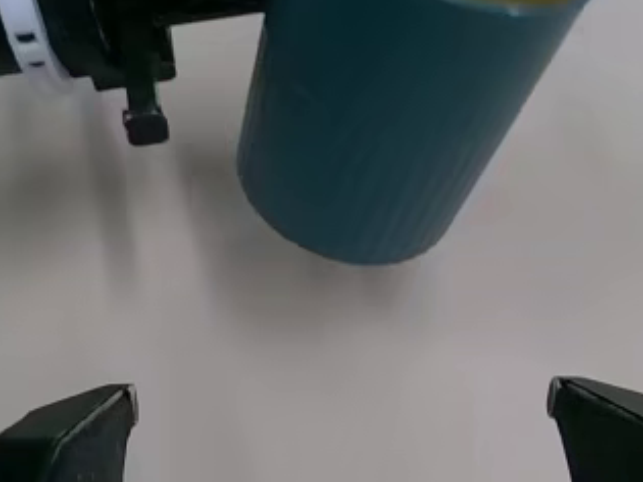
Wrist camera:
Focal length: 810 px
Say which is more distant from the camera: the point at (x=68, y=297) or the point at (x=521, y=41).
The point at (x=68, y=297)
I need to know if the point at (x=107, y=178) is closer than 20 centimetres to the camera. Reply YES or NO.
NO
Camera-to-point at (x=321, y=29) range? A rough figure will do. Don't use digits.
Twenty centimetres
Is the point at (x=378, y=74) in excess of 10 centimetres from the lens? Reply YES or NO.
YES
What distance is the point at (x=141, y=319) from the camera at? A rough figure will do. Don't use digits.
Twenty-nine centimetres
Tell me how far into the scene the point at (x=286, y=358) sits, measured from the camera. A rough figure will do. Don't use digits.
Twenty-eight centimetres
